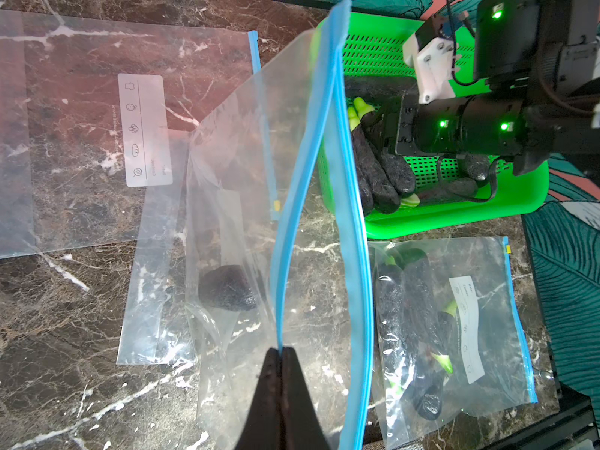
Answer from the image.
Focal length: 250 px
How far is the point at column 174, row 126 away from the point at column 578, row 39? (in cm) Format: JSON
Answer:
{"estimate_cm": 39.0}
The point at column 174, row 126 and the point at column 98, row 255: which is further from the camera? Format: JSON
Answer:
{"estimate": "point at column 174, row 126"}
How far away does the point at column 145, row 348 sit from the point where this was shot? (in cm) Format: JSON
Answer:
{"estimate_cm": 28.5}
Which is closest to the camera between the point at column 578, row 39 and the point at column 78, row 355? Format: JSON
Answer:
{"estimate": "point at column 578, row 39"}
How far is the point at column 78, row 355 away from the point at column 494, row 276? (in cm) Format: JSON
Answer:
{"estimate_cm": 64.6}
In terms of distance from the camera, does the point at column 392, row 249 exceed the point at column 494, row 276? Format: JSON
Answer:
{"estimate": false}
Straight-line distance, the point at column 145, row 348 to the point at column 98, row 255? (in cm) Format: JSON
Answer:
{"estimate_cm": 11.4}
